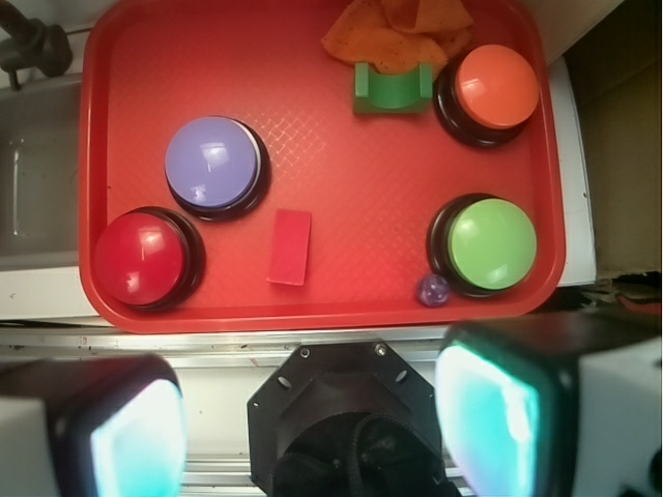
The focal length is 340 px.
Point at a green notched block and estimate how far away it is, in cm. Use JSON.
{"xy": [393, 88], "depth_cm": 28.1}
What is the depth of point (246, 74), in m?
0.293
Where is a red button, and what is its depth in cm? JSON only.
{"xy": [141, 259], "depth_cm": 25.0}
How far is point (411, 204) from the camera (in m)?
0.292
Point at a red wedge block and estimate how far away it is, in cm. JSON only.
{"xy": [289, 245], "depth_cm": 27.4}
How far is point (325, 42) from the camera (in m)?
0.289
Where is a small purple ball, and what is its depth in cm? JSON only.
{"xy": [434, 290], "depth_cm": 27.5}
